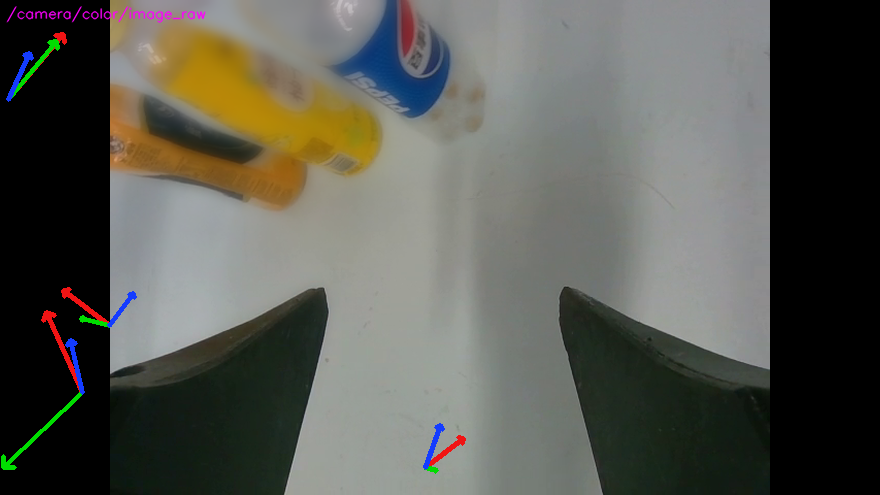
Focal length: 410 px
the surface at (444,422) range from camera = 324 mm.
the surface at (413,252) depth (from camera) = 352 mm.
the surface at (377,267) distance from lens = 368 mm.
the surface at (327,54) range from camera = 212 mm.
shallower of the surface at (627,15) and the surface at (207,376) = The surface at (207,376).
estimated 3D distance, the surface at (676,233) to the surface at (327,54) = 237 mm.
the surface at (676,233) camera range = 260 mm.
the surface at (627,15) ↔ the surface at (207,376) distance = 336 mm.
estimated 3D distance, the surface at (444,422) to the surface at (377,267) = 144 mm.
